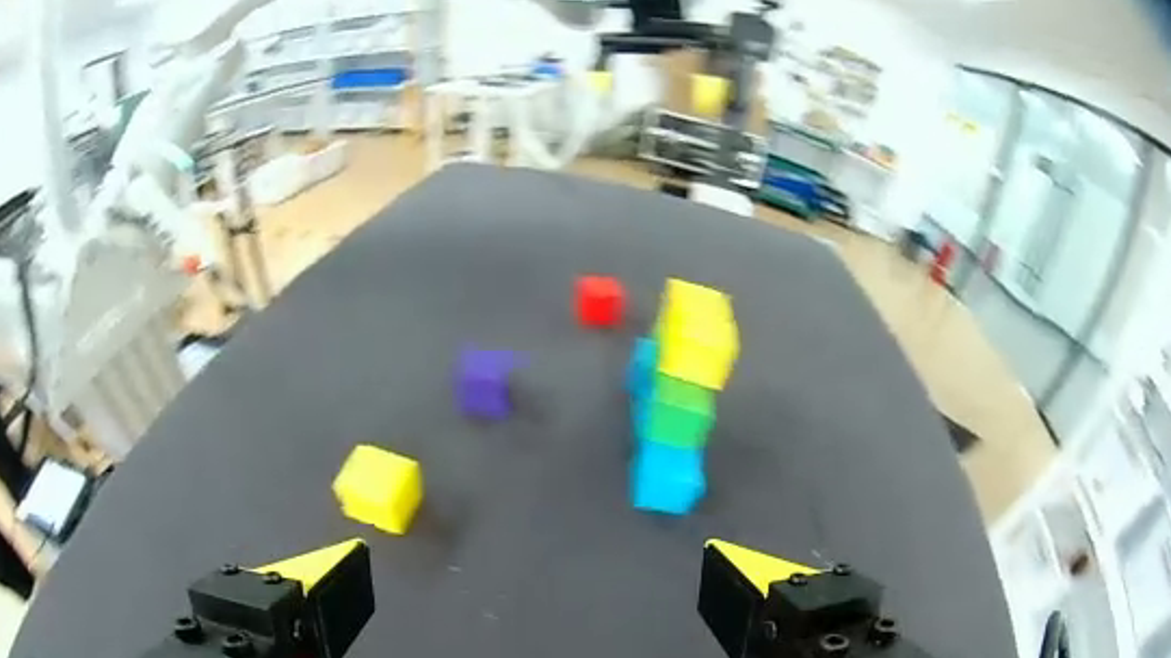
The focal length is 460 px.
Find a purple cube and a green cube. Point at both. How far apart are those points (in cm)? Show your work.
Purple cube: at (483, 369), depth ≈ 28.0 cm
Green cube: at (680, 412), depth ≈ 23.9 cm
Offset across the image ≈ 11.4 cm
Depth offset = 28.0 - 23.9 = 4.1 cm
Straight-line distance = sqrt(offset across the image^2 + depth offset^2) = sqrt(11.4^2 + 4.1^2) = 12.1 cm
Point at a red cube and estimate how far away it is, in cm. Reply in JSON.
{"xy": [598, 295], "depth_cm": 36.6}
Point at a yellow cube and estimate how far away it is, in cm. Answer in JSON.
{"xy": [377, 488], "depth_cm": 20.8}
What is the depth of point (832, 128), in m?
3.54
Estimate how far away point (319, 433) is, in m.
0.26
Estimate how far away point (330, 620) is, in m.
0.08
